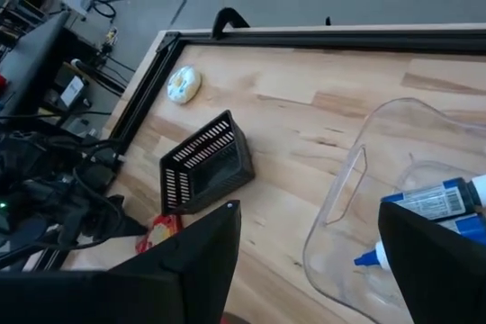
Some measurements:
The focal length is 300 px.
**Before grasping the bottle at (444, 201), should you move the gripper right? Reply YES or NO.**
YES

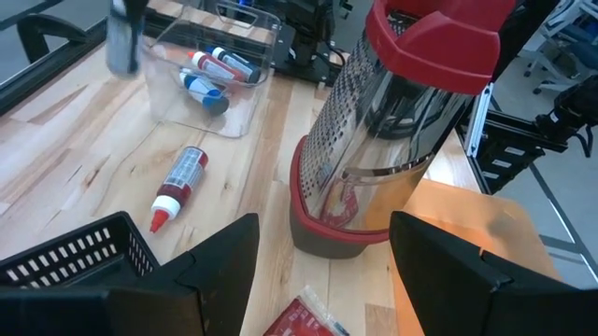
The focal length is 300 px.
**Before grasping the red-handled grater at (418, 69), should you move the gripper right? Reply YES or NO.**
YES

